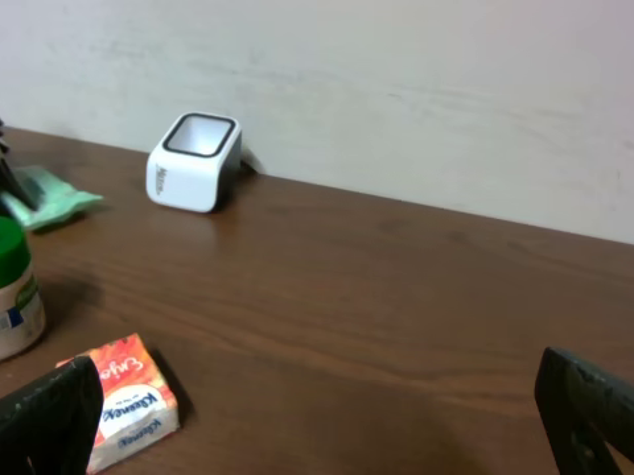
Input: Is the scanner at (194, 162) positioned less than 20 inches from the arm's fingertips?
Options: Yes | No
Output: Yes
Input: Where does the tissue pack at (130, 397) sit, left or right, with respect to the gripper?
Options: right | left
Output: left
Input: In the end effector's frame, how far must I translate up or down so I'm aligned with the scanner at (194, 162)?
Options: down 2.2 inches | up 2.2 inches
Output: down 2.2 inches
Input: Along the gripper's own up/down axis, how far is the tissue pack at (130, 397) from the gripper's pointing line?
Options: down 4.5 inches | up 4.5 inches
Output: down 4.5 inches
